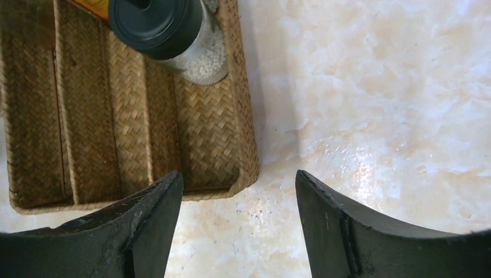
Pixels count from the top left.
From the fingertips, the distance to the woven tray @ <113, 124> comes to 21.6 cm.
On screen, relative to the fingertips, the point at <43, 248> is lower.
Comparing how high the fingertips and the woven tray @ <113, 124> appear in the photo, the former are lower.
